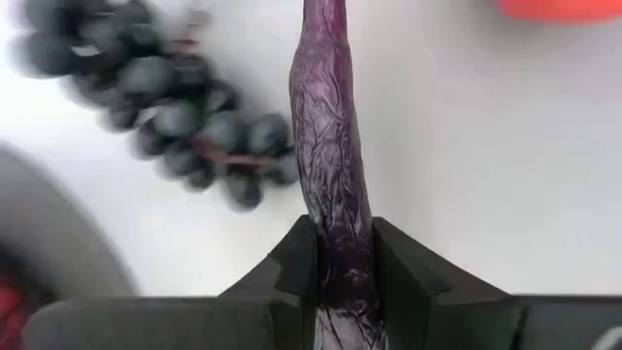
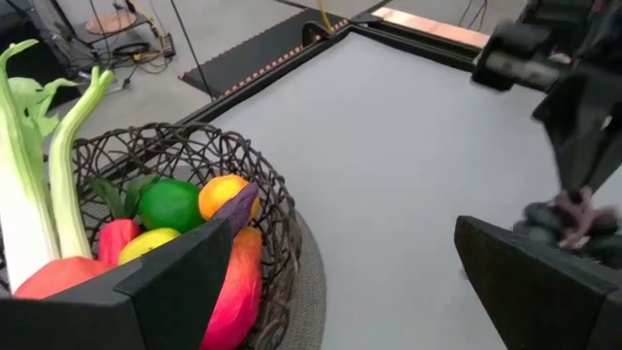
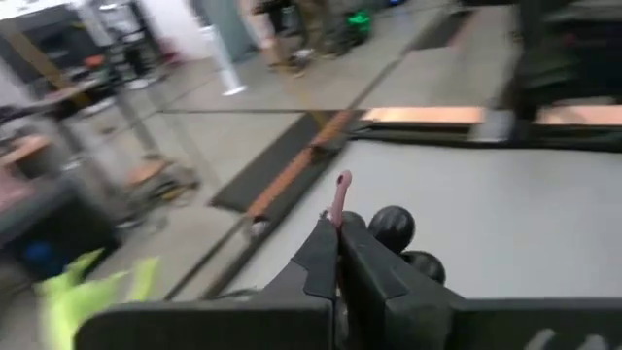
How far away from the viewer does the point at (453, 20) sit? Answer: 414.6 centimeters
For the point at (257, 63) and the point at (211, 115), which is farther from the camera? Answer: the point at (257, 63)
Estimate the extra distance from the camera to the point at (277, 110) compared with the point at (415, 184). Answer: 291.6 centimeters
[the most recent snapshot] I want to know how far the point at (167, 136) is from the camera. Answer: 384.8 centimeters
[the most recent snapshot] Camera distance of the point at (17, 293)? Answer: 219.9 centimeters
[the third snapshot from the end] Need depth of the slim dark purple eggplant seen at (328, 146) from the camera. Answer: 8.3 centimeters
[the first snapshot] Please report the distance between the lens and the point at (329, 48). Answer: 8.2 centimeters
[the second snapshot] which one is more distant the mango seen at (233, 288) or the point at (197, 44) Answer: the point at (197, 44)
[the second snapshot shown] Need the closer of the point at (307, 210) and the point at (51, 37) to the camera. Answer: the point at (307, 210)
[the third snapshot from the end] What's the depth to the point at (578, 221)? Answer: 12.8 centimeters
